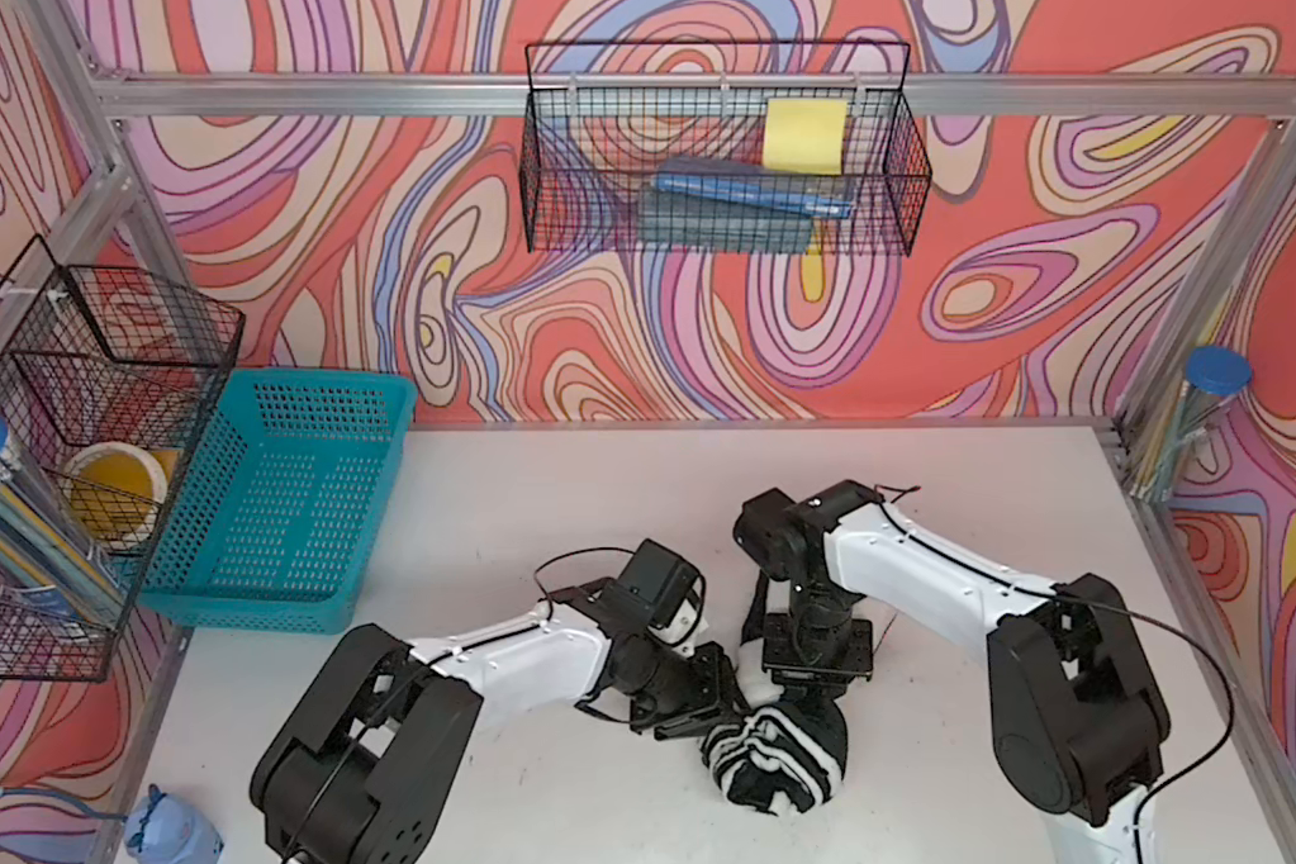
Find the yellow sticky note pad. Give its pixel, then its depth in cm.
(800, 136), 90.9 cm
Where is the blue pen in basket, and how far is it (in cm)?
(721, 189), 89.4 cm
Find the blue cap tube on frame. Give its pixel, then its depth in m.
(1213, 378), 1.037 m
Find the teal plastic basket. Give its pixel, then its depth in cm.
(274, 521), 112.9 cm
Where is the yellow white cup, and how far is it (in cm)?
(117, 497), 71.6 cm
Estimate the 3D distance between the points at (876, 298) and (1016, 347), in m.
0.203
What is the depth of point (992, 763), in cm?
60.8
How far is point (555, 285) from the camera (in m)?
1.105
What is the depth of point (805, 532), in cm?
73.3
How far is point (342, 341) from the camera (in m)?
1.159
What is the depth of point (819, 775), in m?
0.841
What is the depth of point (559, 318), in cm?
113.7
